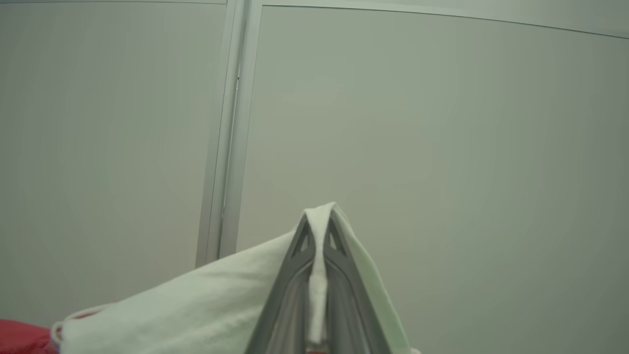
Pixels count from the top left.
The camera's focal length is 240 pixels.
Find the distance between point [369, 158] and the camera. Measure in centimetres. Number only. 42.3
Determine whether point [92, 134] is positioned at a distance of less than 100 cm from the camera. yes
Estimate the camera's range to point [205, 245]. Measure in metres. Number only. 0.449
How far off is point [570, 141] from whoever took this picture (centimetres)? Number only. 39.3
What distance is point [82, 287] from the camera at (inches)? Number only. 17.5
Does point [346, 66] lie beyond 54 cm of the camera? no
